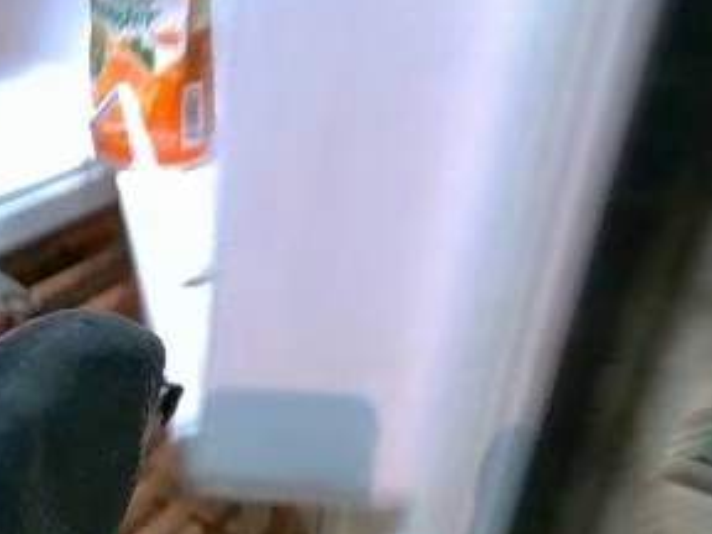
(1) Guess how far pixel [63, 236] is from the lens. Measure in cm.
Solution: 47.8 cm or so.
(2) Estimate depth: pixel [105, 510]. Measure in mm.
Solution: Approximately 91 mm.
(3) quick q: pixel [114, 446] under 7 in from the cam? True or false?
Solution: true
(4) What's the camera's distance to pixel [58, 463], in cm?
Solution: It's about 7.8 cm away.
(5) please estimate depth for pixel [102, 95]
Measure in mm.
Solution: Close to 453 mm.
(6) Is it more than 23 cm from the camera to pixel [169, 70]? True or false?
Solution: true
